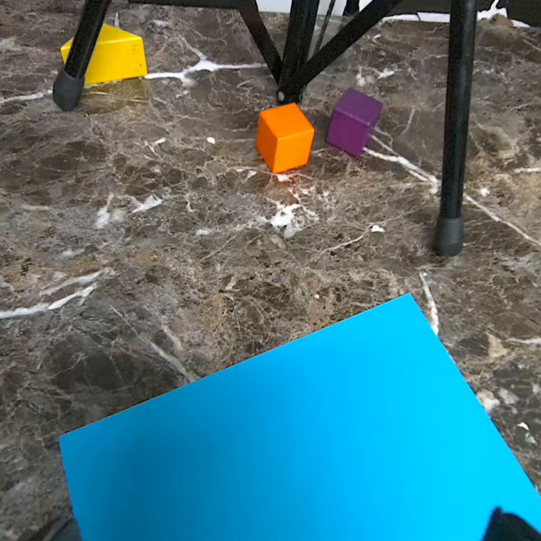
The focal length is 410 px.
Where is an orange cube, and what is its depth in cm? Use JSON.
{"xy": [284, 129], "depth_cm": 28.0}
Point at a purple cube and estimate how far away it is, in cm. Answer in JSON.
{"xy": [358, 111], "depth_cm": 29.7}
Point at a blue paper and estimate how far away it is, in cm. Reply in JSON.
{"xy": [284, 500], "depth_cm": 19.5}
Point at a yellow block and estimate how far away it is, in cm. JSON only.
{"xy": [117, 60], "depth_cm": 31.6}
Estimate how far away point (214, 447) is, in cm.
20.3
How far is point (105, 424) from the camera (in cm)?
20.1
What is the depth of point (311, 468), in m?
0.203
